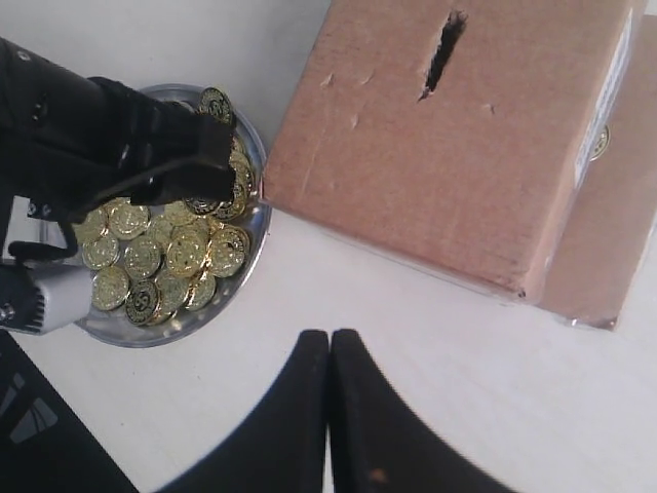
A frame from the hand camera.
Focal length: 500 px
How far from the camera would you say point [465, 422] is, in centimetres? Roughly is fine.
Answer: approx. 30 cm
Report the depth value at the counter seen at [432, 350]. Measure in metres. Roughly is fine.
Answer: approx. 0.32 m
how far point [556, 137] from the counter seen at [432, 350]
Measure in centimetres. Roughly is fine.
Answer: approx. 16 cm
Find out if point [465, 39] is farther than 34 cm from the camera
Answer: no
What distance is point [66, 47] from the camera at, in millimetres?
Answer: approx. 479 mm
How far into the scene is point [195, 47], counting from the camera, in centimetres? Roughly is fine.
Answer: approx. 43 cm
